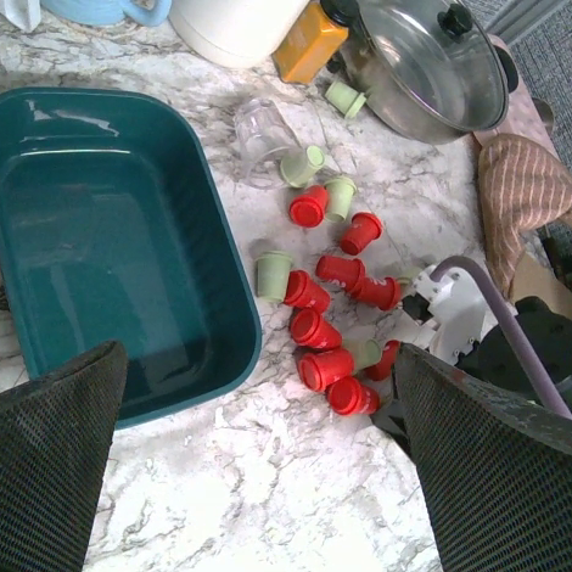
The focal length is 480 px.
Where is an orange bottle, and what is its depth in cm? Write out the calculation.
Position in the image: (317, 35)
Edges: (296, 23), (334, 51)
Size in the image = √((334 − 296)² + (51 − 23)²) = 47 px
True size ≈ 5.1 cm
Distance = focal length × true size / size in the image = 480 × 5.1 / 47 = 52.1 cm
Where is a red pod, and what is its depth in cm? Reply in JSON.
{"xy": [303, 292], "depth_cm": 43.7}
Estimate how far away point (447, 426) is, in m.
0.104
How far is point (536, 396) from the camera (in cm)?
24.3
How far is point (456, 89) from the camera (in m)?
0.706
